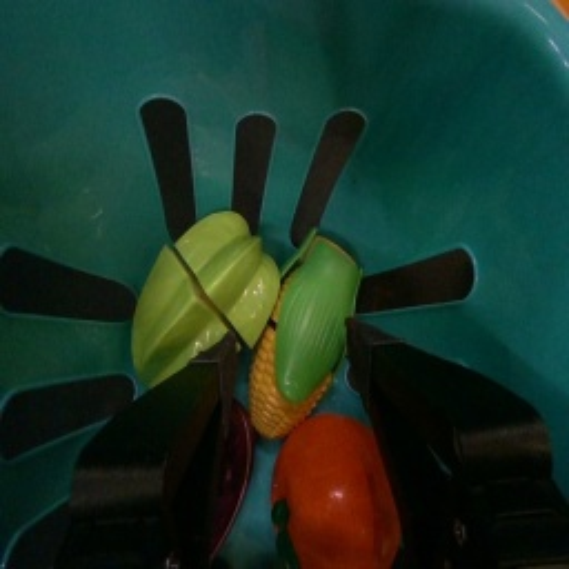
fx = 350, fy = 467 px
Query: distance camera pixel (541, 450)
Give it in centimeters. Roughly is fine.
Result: approx. 7 cm
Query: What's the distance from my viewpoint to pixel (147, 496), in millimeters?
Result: approx. 69 mm
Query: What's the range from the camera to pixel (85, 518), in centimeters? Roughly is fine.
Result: approx. 7 cm
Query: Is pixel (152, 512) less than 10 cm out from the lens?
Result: yes
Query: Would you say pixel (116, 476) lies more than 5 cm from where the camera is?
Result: yes
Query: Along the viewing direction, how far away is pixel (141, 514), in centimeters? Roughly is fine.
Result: approx. 7 cm
